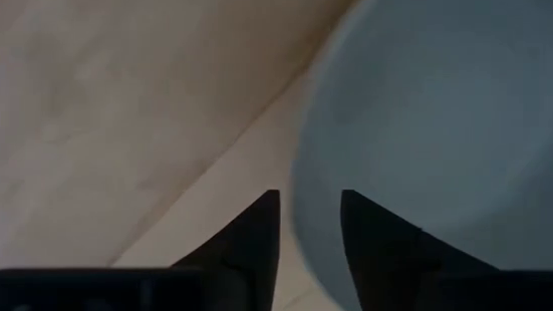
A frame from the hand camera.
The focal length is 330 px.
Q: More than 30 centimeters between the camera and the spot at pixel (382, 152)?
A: No
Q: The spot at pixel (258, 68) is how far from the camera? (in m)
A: 0.145 meters
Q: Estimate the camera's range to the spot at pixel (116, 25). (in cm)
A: 13.1 centimeters
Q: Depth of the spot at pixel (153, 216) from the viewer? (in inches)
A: 6.7 inches
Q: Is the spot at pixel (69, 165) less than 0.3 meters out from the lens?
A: Yes
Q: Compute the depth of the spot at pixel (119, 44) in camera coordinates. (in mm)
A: 134 millimeters
